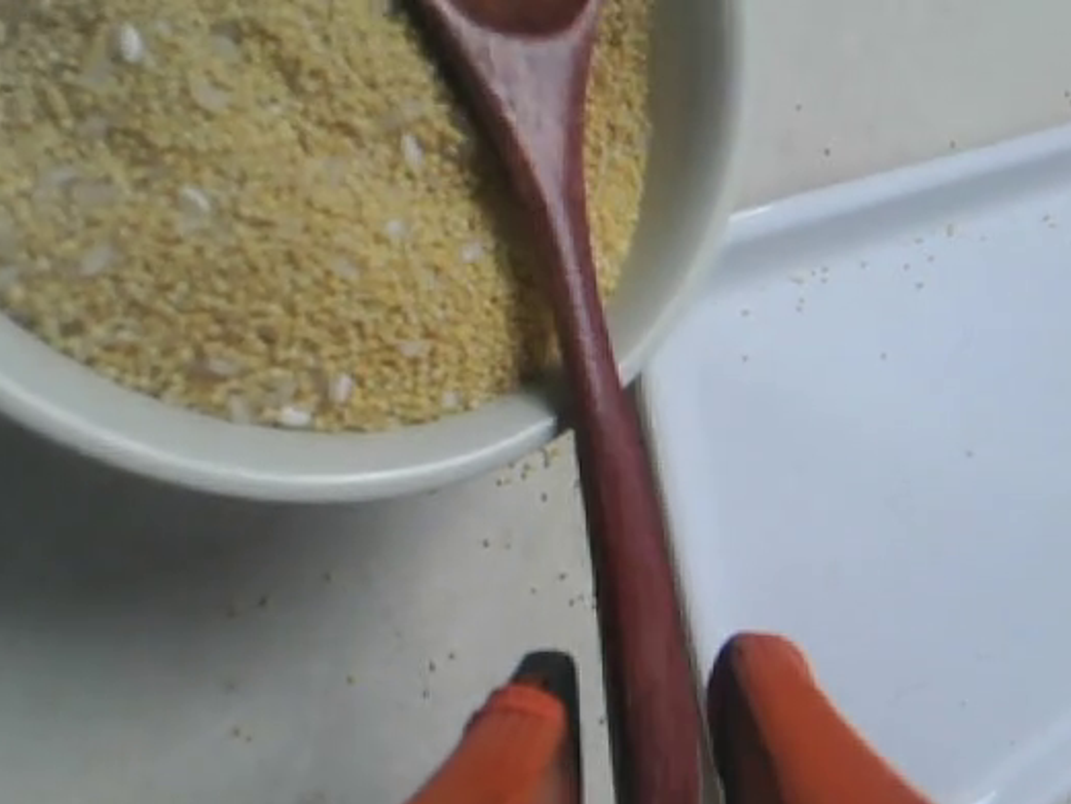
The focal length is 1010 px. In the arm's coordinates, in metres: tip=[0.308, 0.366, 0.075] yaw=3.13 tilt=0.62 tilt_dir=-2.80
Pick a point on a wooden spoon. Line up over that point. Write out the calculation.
Wooden spoon: at (516, 52)
Going straight down, the gripper lands at: (658, 736)
Error right in the image ≈ 0.002 m
Error up in the image ≈ 0.084 m
Image right, in the arm's axes = (cos(yaw), sin(yaw)) = (cos(3.13), sin(3.13)) = (-1.000, 0.012)
Image up, in the arm's axes = (-sin(yaw), cos(yaw)) = (-0.012, -1.000)
Move = error right * image right + error up * image up = 0.002 * (-1.000, 0.012) + 0.084 * (-0.012, -1.000) = (-0.003, -0.084) m
Goal = tip + move = (0.308, 0.366) + (-0.003, -0.084) = (0.305, 0.282) m
Length of the move = sqrt((-0.003)^2 + (-0.084)^2) = 0.084 m
Lined up to begin with (within 0.02 m)? 0.084 >= 0.02, so no
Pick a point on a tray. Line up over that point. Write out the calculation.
Tray: at (961, 402)
Going straight down, the gripper lands at: (658, 736)
Error right in the image ≈ 0.164 m
Error up in the image ≈ 0.024 m
Image right, in the arm's axes = (cos(yaw), sin(yaw)) = (cos(3.13), sin(3.13)) = (-1.000, 0.012)
Image up, in the arm's axes = (-sin(yaw), cos(yaw)) = (-0.012, -1.000)
Move = error right * image right + error up * image up = 0.164 * (-1.000, 0.012) + 0.024 * (-0.012, -1.000) = (-0.164, -0.022) m
Goal = tip + move = (0.308, 0.366) + (-0.164, -0.022) = (0.144, 0.344) m
Length of the move = sqrt((-0.164)^2 + (-0.022)^2) = 0.165 m
Lined up to begin with (within 0.02 m)? 0.165 >= 0.02, so no
